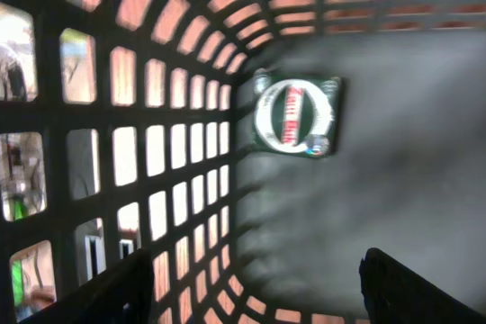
Query: The dark green packet @ [297, 111]: how wide? No need to be exact.
Result: Around 0.06 m.
Query: What's the distance to the dark green packet @ [297, 111] from the camera position? No need to be exact.
Result: Around 0.22 m.
